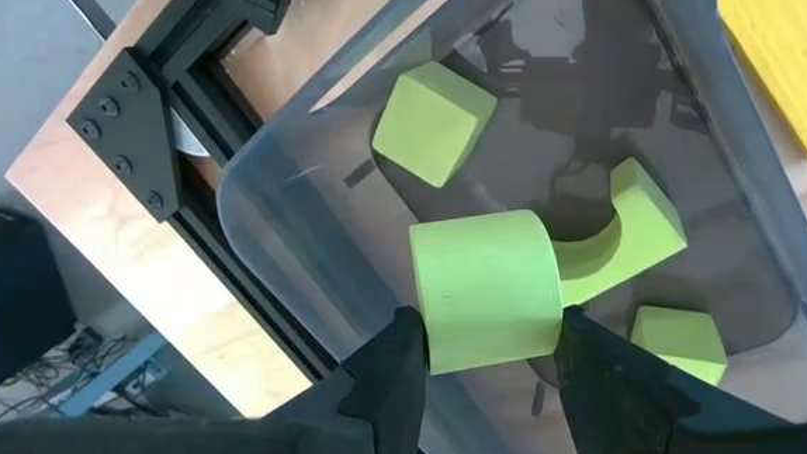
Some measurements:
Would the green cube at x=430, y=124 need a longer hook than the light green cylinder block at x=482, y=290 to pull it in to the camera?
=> yes
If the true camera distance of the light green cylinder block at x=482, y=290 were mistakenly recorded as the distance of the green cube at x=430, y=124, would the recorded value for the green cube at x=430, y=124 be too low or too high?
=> too low
